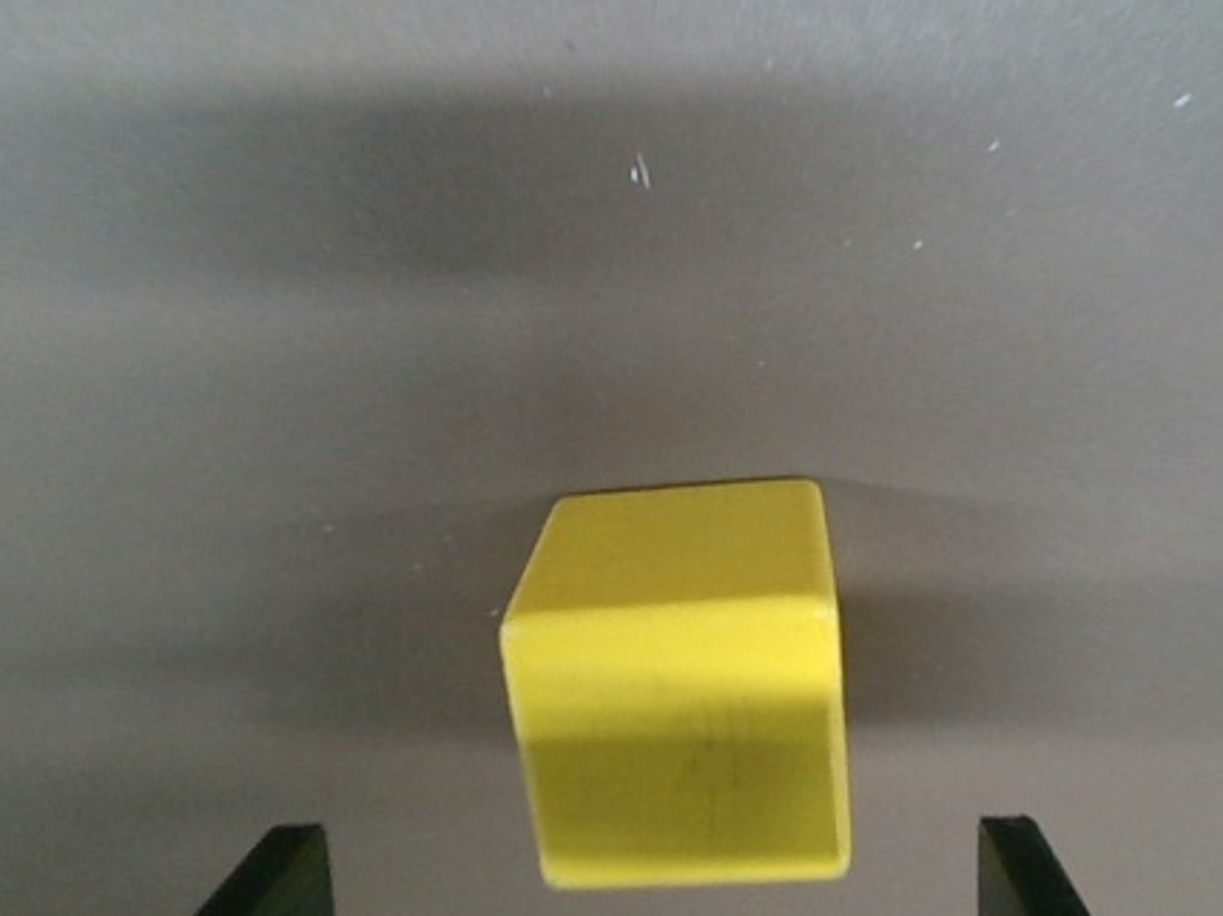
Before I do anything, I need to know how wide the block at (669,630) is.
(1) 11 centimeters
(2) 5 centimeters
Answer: 2
